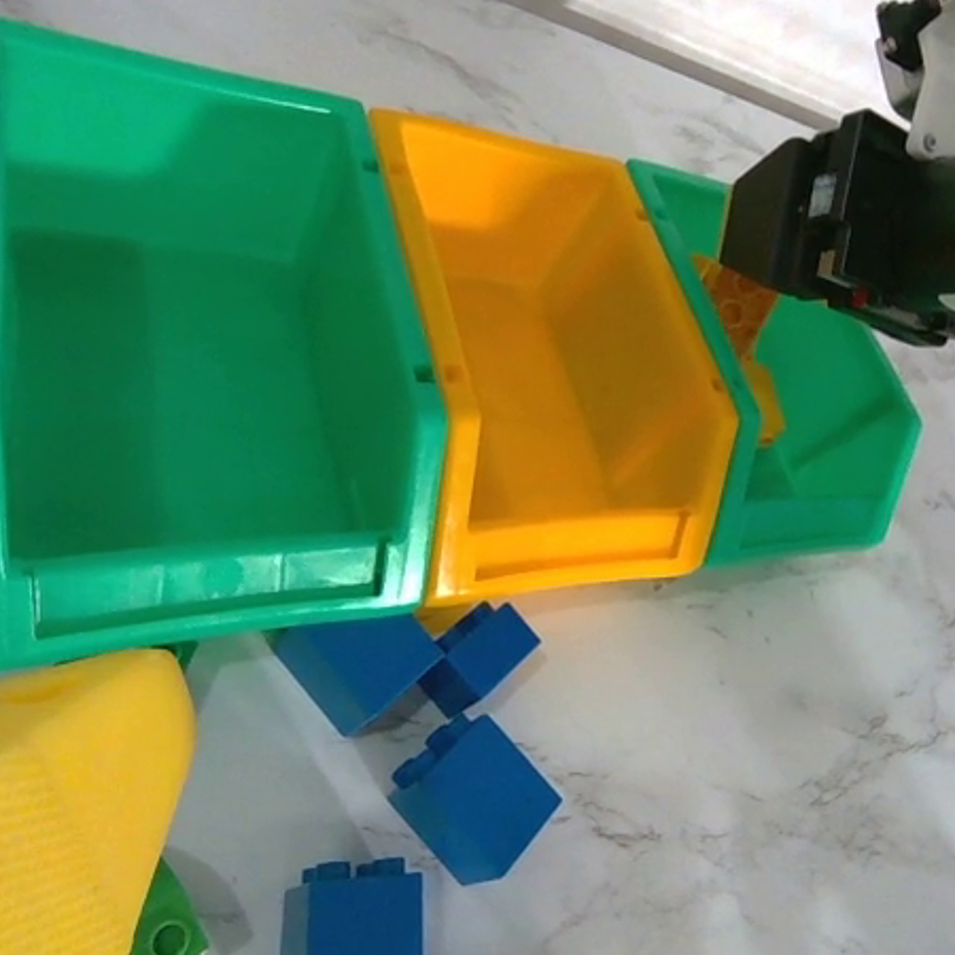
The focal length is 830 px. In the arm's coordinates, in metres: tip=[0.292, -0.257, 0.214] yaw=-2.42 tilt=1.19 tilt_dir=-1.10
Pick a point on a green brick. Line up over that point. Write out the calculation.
Green brick: at (170, 917)
Spot straight below the gripper: (239, 878)
Offset right in the image ≈ -0.020 m
Offset up in the image ≈ -0.013 m
Image right, in the arm's axes = (cos(yaw), sin(yaw)) = (cos(-2.42), sin(-2.42)) = (-0.751, -0.661)
Image up, in the arm's axes = (-sin(yaw), cos(yaw)) = (0.661, -0.751)
Move = offset right × image right + offset up × image up = -0.020 × (-0.751, -0.661) + (-0.013) × (0.661, -0.751) = (0.006, 0.023) m
Target = tip + move = (0.292, -0.257) + (0.006, 0.023) = (0.298, -0.234) m
Length of the move = √(0.006² + 0.023²) = 0.024 m
Lined up already (within 0.02 m)? 0.024 ≥ 0.02, so no
